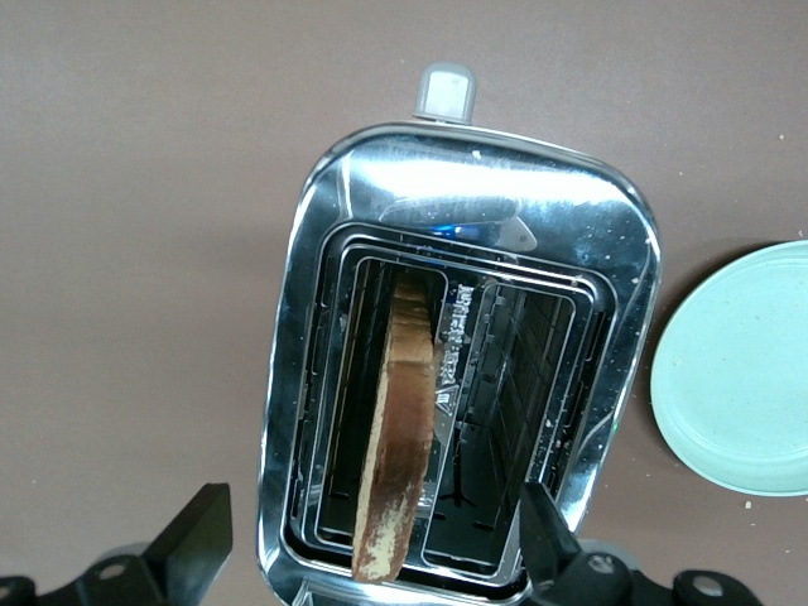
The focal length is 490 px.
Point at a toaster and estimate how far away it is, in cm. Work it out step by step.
Location: (528, 243)
Edges: (277, 317), (630, 381)
Size in pixels = √((630 - 277)² + (381 - 317)²) = 359 px
True size ≈ 14.9 cm
Distance from the camera = focal length × true size / size in pixels = 490 × 14.9 / 359 = 20.3 cm
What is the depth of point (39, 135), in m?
0.380
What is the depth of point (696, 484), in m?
0.406
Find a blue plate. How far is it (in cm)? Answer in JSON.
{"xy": [730, 360], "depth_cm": 37.2}
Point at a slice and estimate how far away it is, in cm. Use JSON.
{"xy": [397, 457], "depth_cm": 16.6}
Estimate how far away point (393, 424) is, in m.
0.168
